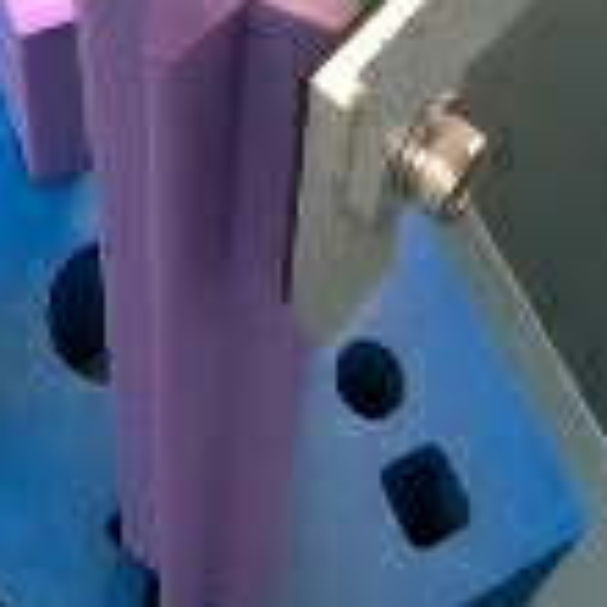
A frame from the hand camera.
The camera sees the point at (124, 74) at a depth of 132 mm.
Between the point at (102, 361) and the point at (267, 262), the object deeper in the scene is the point at (102, 361).
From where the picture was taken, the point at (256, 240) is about 142 mm away.
